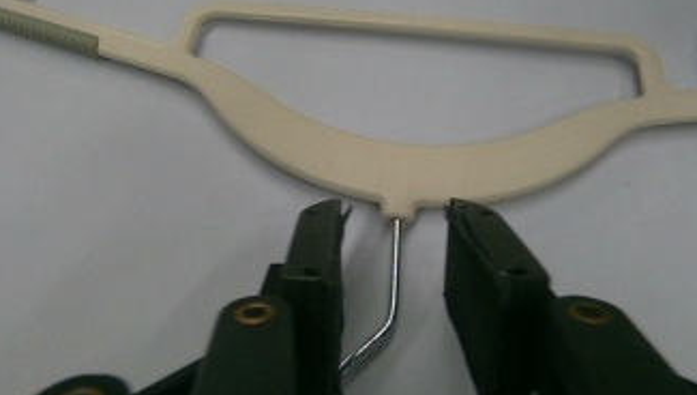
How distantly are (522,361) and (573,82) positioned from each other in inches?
4.31

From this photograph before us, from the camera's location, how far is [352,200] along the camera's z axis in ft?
0.388

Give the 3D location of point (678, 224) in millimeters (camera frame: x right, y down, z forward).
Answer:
(90, 7, 126)

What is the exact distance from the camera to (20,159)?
0.445 ft

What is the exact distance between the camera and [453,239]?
9.2 cm

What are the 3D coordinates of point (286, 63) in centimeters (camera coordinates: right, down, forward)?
(-2.0, -4.4, 15.3)

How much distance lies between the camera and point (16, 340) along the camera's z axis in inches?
4.39

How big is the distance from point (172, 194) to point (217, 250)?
22 millimetres

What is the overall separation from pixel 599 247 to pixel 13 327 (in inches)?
5.95

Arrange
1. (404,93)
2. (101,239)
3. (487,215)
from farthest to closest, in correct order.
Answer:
(404,93) > (101,239) > (487,215)

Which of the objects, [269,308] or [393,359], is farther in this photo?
[393,359]

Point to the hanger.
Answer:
[408,164]

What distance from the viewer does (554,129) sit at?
0.137m

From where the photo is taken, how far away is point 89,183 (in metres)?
0.132

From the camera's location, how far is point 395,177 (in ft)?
0.382

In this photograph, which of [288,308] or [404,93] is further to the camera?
[404,93]

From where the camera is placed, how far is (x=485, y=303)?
0.076 metres
